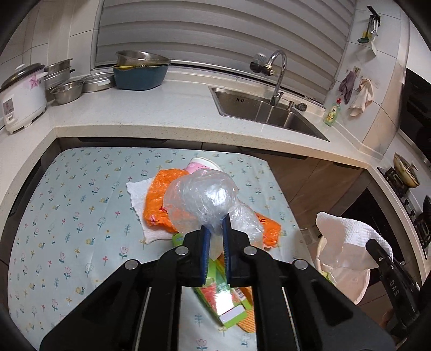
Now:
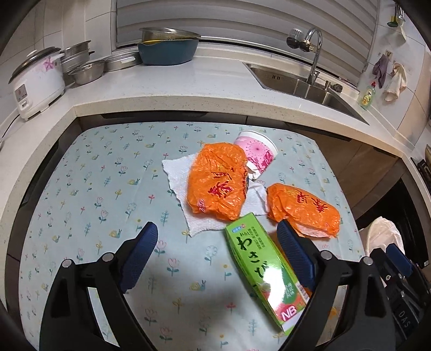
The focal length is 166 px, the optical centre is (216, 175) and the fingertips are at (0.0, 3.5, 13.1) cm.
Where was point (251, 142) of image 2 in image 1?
[199, 168]
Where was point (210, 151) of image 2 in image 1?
[164, 176]
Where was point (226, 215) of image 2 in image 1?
[172, 227]
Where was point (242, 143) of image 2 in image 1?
[192, 168]
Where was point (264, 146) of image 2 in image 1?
[210, 171]
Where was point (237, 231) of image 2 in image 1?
[180, 240]
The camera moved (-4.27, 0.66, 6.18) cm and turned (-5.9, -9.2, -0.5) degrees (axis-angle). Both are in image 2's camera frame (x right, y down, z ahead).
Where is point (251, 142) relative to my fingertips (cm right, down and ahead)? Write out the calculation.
Match in image 1: (199, 168)
Lens distortion: small
With the camera's turn undone = (199, 168) rotated by (5.9, 9.2, 0.5) degrees = (226, 151)
Shift in x = 226 − 251 = -25 px
Pixels from centre = 226 − 216 = 10 px
Depth = (focal length × move right − pixels from centre × move ahead) / shift = (166 × (-4.27) − 10 × 6.18) / (-25) = (-708.82 − 61.8) / (-25) = -770.62 / (-25) = 30.8 cm
Right of the camera ≈ 6.8 cm
Down from the camera ≈ -6.2 cm
From the fingertips = (right, down, depth) − fingertips = (6.8, -6.2, 30.8) − (0.0, 3.5, 13.1) = (6.8, -9.7, 17.7) cm
Is that point where the fingertips would close? no
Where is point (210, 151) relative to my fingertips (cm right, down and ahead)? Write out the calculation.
Match in image 1: (164, 176)
Lens distortion: too large to triangulate
Depth by eye ≈ 27.3 cm
Right of the camera = (x − centre x) × depth / focal length = (210 − 216) × 27.3 / 166 = -1.0 cm
Down from the camera = (y − centre y) × depth / focal length = (151 − 175) × 27.3 / 166 = -3.9 cm
From the fingertips = (right, down, depth) − fingertips = (-1.0, -3.9, 27.3) − (0.0, 3.5, 13.1) = (-1.0, -7.4, 14.2) cm
Is that point where the fingertips would close? no
